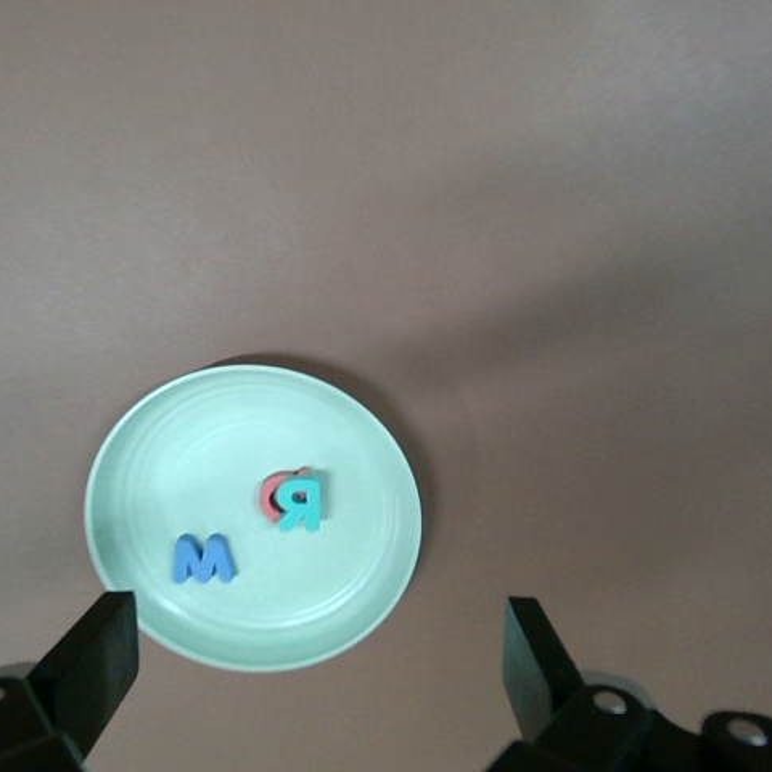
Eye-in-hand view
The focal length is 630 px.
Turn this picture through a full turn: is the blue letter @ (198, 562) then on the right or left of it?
Left.
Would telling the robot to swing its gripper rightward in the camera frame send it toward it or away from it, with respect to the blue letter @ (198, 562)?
Away from it.
